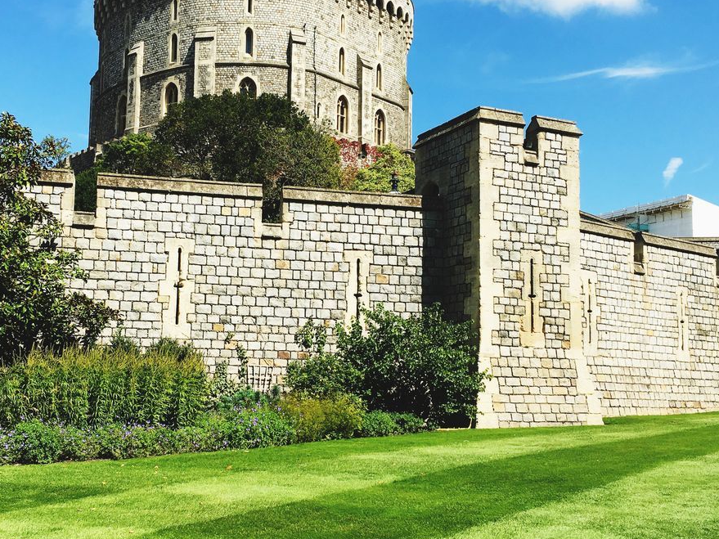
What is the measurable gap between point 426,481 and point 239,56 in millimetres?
52086

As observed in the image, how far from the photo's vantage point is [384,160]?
54428mm

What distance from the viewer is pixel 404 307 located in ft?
62.1

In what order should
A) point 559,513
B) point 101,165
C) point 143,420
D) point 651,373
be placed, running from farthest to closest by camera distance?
1. point 101,165
2. point 651,373
3. point 143,420
4. point 559,513

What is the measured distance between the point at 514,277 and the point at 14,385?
1031cm

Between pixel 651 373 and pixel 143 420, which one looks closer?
pixel 143 420

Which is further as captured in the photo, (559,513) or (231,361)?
(231,361)

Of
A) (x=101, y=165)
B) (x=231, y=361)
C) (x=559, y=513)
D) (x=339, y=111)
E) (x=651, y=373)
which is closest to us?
(x=559, y=513)

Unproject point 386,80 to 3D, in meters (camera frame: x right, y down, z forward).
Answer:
(2.02, -14.38, 65.04)

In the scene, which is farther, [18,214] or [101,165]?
[101,165]

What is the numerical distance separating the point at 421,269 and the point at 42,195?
823 centimetres

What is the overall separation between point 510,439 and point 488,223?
5238 millimetres

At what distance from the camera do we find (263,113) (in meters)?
43.5

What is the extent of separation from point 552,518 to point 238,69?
5362cm

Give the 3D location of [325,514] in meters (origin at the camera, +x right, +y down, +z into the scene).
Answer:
(-0.32, 2.31, 7.95)

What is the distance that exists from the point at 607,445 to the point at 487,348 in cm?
444

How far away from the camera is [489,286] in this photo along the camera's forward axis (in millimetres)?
17988

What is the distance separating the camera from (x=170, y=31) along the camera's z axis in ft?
195

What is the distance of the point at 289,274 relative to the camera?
59.4 ft

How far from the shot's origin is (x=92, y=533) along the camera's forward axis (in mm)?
7061

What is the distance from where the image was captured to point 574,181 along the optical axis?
19304 millimetres

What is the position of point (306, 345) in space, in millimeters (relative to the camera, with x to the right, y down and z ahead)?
(-1115, 1590, 17674)

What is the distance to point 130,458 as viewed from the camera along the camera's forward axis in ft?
40.0
